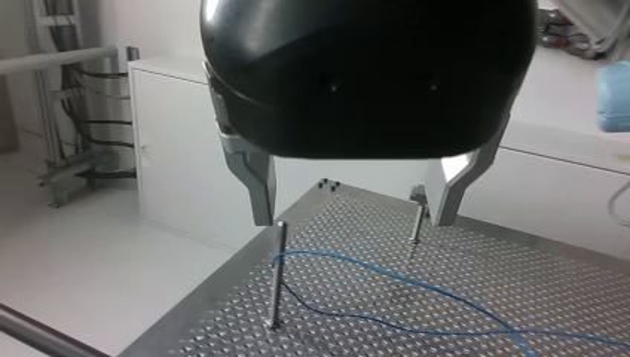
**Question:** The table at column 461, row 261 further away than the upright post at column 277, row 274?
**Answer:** Yes.

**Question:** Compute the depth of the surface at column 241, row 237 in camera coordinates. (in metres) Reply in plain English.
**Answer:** I'd say 1.84 m.

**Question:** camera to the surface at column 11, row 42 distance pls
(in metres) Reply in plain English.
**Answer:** 2.13 m.

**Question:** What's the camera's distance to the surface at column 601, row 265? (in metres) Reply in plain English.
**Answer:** Looks like 0.82 m.

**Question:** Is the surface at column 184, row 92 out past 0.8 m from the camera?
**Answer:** Yes.

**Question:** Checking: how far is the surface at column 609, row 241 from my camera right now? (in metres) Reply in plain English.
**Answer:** The surface at column 609, row 241 sits about 1.27 m away.

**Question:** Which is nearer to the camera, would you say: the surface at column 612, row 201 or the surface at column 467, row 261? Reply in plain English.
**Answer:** That would be the surface at column 467, row 261.

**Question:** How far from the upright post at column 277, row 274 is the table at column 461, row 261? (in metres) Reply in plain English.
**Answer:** It's about 0.38 m.

